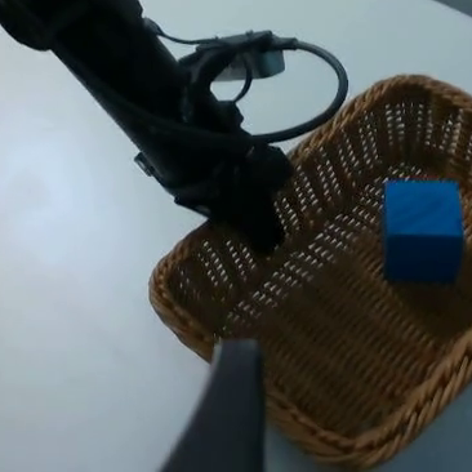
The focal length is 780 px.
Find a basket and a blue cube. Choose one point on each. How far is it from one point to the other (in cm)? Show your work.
Basket: pixel (368, 355), depth ≈ 54.5 cm
Blue cube: pixel (422, 210), depth ≈ 55.8 cm
Offset in the image plane ≈ 10.8 cm
Depth offset = 55.8 - 54.5 = 1.3 cm
Distance = √(offset in the image plane² + depth offset²) = √(10.8² + 1.3²) = 10.9 cm
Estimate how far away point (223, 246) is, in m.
0.566
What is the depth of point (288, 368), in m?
0.543
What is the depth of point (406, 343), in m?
0.549
